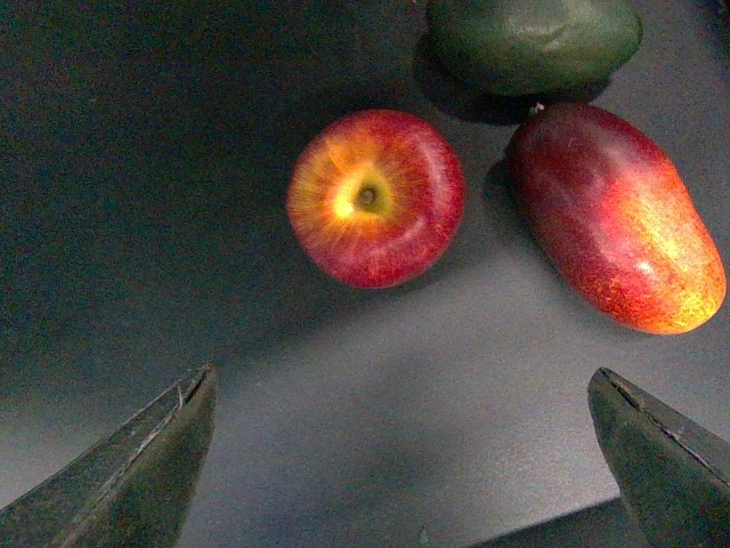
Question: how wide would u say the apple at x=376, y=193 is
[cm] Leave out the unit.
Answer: 7.2

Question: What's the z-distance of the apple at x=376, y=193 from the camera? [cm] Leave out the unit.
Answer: 18.3

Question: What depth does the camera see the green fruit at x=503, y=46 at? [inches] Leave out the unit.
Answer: 7.6

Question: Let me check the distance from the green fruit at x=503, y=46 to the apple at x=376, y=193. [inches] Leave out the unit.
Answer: 3.4

